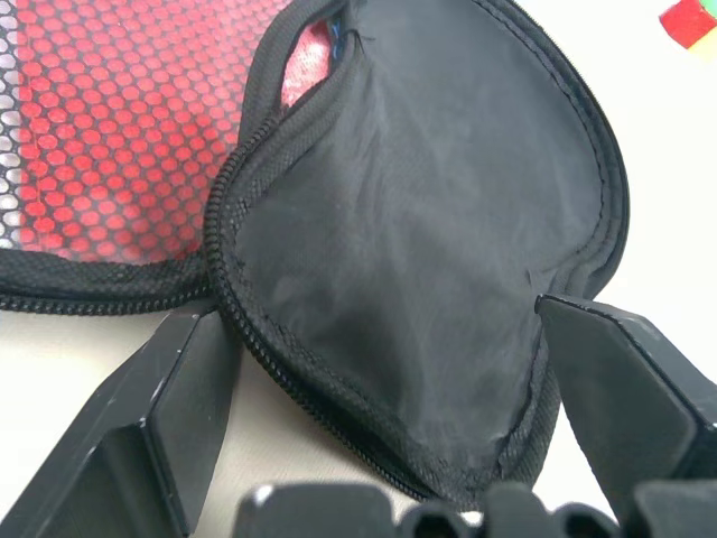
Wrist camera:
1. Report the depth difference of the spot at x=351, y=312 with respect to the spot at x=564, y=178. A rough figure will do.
-0.09 meters
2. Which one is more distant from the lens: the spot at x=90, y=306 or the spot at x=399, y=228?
The spot at x=399, y=228
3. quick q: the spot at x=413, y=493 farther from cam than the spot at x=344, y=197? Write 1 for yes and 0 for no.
0
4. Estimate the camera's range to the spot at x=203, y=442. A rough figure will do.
0.08 meters
